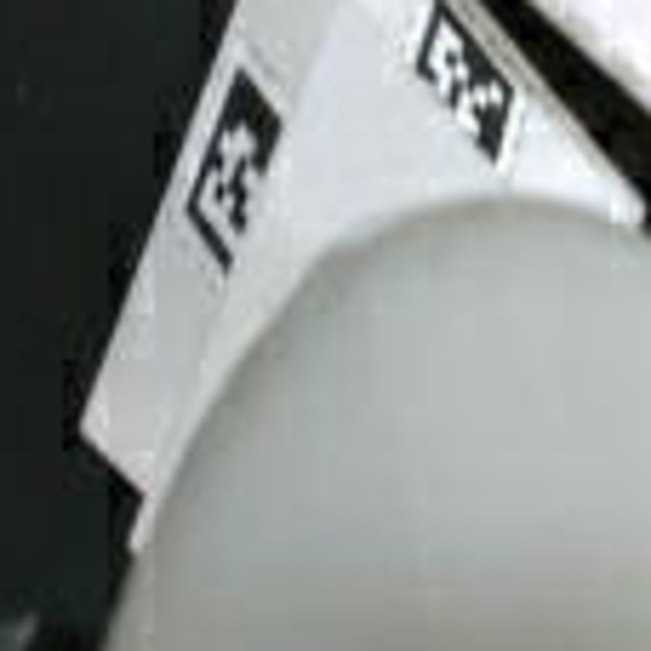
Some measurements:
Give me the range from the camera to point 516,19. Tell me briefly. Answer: It's roughly 0.184 meters from the lens.
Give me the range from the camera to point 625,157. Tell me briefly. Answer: It's roughly 0.189 meters from the lens.
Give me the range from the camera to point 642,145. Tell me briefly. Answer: It's roughly 0.189 meters from the lens.
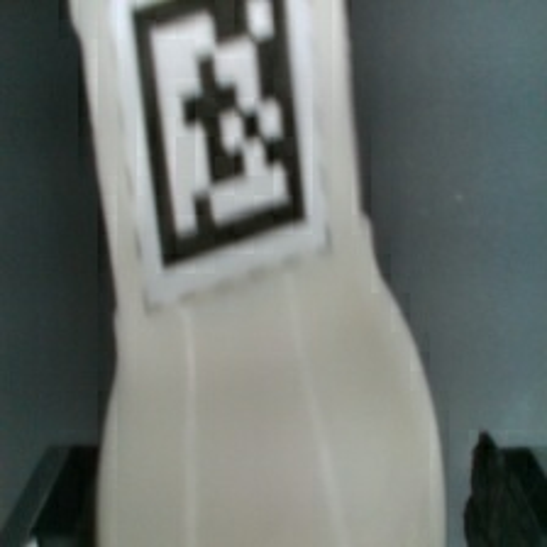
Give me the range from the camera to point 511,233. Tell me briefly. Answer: It's roughly 0.103 meters from the lens.
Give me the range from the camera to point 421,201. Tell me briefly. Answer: It's roughly 0.099 meters from the lens.
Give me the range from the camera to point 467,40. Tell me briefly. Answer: It's roughly 0.095 meters from the lens.
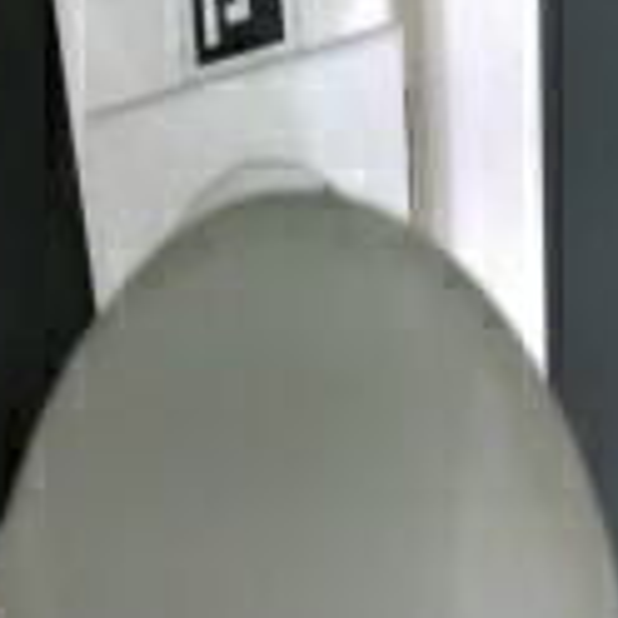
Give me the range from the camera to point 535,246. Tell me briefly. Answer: It's roughly 0.184 meters from the lens.
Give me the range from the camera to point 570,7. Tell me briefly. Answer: It's roughly 0.204 meters from the lens.
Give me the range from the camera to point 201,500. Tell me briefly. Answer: It's roughly 0.071 meters from the lens.
